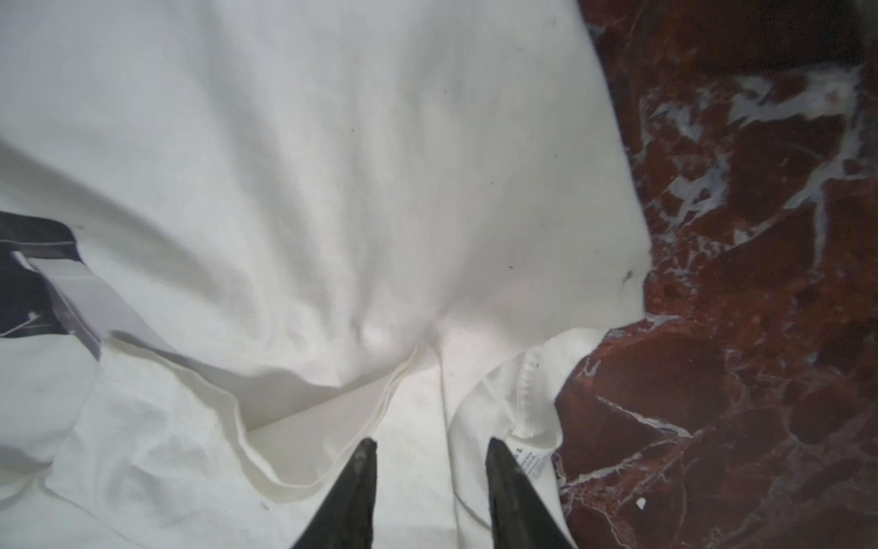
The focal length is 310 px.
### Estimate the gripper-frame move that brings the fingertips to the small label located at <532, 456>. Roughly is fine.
right by 5 cm, then down by 5 cm, then forward by 3 cm

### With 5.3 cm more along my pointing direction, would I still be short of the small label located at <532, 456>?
no

